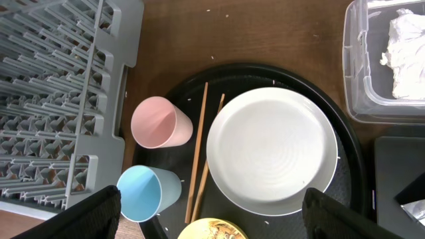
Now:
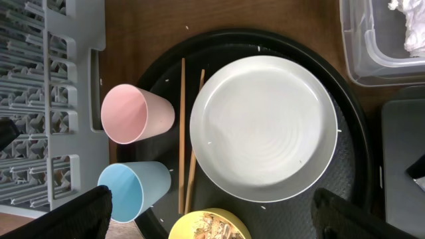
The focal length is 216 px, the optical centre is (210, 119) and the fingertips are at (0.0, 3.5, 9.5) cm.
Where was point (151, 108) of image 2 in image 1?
[178, 119]
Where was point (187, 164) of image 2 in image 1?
[199, 176]
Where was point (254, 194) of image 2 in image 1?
[259, 208]
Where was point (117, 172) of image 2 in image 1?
[138, 173]
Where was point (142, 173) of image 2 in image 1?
[161, 177]
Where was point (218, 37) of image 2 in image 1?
[239, 69]
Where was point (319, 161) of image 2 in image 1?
[319, 183]
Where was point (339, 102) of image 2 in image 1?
[339, 133]
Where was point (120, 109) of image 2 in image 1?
[149, 117]
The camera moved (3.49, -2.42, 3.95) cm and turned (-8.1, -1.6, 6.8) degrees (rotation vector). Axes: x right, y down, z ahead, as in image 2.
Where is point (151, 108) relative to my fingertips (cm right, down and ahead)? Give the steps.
Match in image 1: (178, 119)
Lens distortion: small
Without the rotation = (178, 119) rotated by (8.1, 1.6, -6.8) degrees = (182, 92)
Shift in x = 182 - 151 = 31 px
Pixels from centre = 182 - 210 = -28 px
Depth = (focal length * move right - pixels from centre * move ahead) / shift = (216 * 3.49 - (-28) * 3.95) / 31 = (753.84 - (-110.6)) / 31 = 864.44 / 31 = 27.9 cm
Right of the camera = (x - centre x) * depth / focal length = (151 - 210) * 27.9 / 216 = -7.6 cm
Down from the camera = (y - centre y) * depth / focal length = (108 - 119) * 27.9 / 216 = -1.4 cm
From the fingertips = (right, down, depth) - fingertips = (-7.6, -1.4, 27.9) - (0.0, 3.5, 9.5) = (-7.6, -4.9, 18.4) cm
Would closing now pinch that exact spot? no
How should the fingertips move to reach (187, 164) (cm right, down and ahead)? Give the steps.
Match in image 1: (199, 176)
Lens distortion: small
Without the rotation = (199, 176) rotated by (8.1, 1.6, -6.8) degrees = (210, 145)
Shift in x = 210 - 187 = 23 px
Pixels from centre = 210 - 210 = 0 px
Depth = (focal length * move right - pixels from centre * move ahead) / shift = (216 * 3.49 - 0 * 3.95) / 23 = (753.84 - 0) / 23 = 753.84 / 23 = 32.8 cm
Right of the camera = (x - centre x) * depth / focal length = (187 - 210) * 32.8 / 216 = -3.5 cm
Down from the camera = (y - centre y) * depth / focal length = (164 - 119) * 32.8 / 216 = 6.8 cm
From the fingertips = (right, down, depth) - fingertips = (-3.5, 6.8, 32.8) - (0.0, 3.5, 9.5) = (-3.5, 3.3, 23.3) cm
Would closing now pinch that exact spot? no
